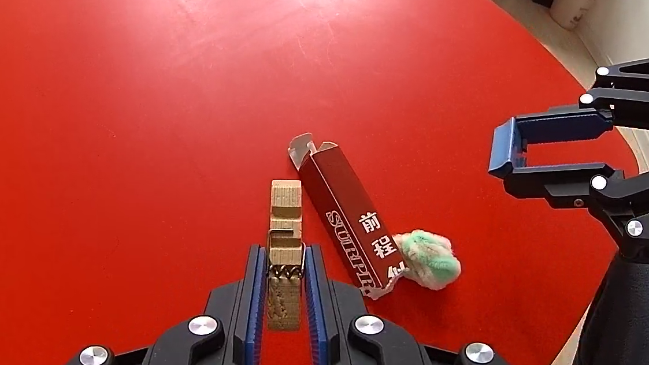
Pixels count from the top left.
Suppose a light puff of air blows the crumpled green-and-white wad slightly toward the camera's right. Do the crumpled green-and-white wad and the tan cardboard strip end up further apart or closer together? further apart
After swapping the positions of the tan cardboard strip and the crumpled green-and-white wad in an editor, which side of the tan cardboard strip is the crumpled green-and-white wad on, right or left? left
